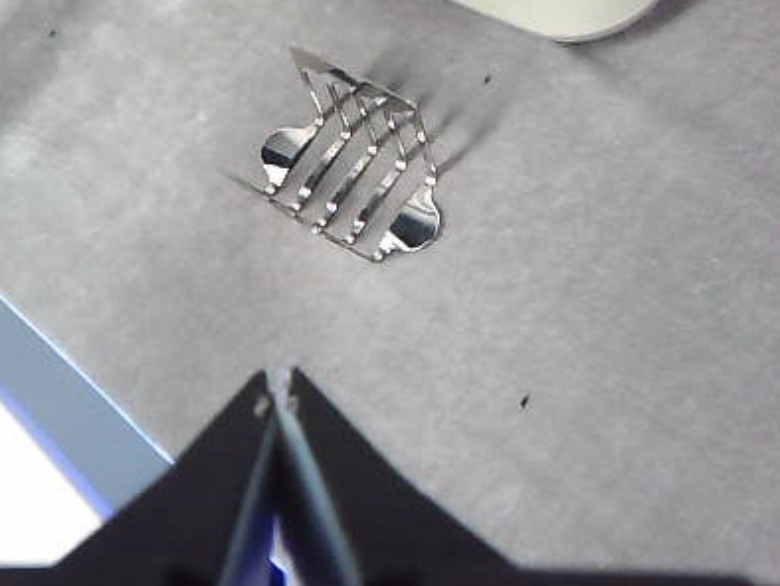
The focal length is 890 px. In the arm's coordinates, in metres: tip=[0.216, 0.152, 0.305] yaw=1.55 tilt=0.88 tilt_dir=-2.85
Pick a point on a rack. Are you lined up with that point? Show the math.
Rack: at (357, 155)
Going straight down, the gripper lands at: (519, 583)
Offset right in the image ~ -0.059 m
Offset up in the image ~ 0.210 m
Image right, in the arm's axes = (cos(yaw), sin(yaw)) = (cos(1.55), sin(1.55)) = (0.021, 1.000)
Image up, in the arm's axes = (-sin(yaw), cos(yaw)) = (-1.000, 0.021)
Move = offset right * image right + offset up * image up = -0.059 * (0.021, 1.000) + 0.210 * (-1.000, 0.021) = (-0.211, -0.055) m
New position = tip + move = (0.216, 0.152) + (-0.211, -0.055) = (0.005, 0.097) m
Distance to move = sqrt((-0.211)**2 + (-0.055)**2) = 0.218 m
Lined up (within 0.02 m)? 0.218 >= 0.02, so no
